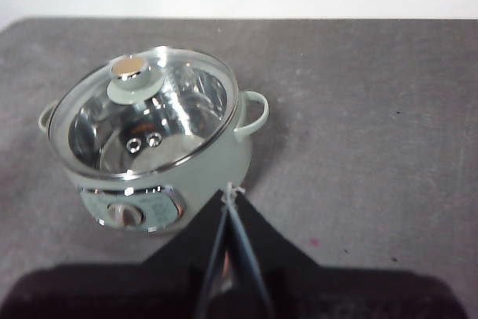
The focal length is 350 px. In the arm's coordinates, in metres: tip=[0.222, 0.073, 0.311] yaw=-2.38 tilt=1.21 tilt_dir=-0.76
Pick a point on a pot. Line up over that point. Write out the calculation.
Pot: at (166, 169)
Where the gripper would land: below the image
Gap right in the image ~ -0.088 m
Gap up in the image ~ 0.163 m
Image right, in the arm's axes = (cos(yaw), sin(yaw)) = (cos(-2.38), sin(-2.38)) = (-0.724, -0.690)
Image up, in the arm's axes = (-sin(yaw), cos(yaw)) = (0.690, -0.724)
Move = gap right * image right + gap up * image up = -0.088 * (-0.724, -0.690) + 0.163 * (0.690, -0.724) = (0.176, -0.057) m
New position = tip + move = (0.222, 0.073) + (0.176, -0.057) = (0.398, 0.016) m
Distance to move = sqrt(0.176**2 + (-0.057)**2) = 0.185 m
Lined up already (within 0.02 m)? 0.185 >= 0.02, so no
